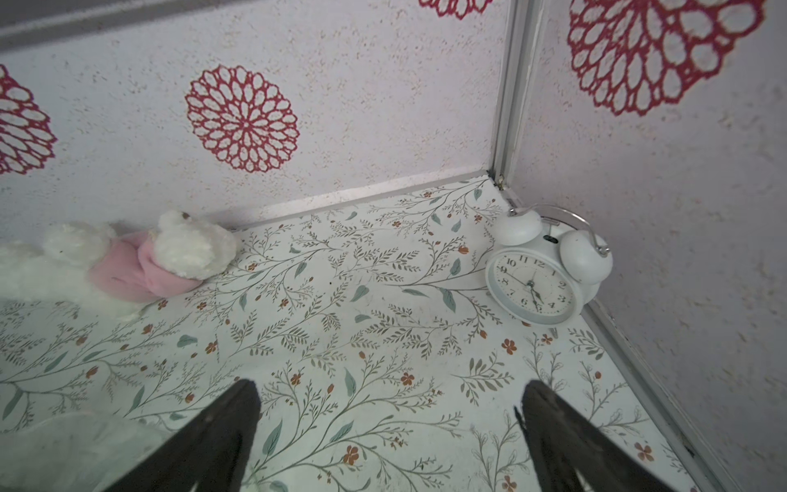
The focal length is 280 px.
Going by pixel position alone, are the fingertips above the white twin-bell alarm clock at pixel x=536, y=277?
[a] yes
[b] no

[b]

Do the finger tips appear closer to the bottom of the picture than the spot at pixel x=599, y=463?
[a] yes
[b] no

[b]

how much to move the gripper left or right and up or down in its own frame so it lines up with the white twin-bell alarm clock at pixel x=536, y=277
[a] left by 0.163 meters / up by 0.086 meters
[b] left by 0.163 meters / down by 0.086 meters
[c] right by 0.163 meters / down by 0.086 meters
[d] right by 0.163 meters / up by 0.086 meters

[c]

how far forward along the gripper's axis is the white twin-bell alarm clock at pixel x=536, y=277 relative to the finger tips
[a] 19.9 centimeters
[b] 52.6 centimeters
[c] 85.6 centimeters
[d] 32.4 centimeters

[a]

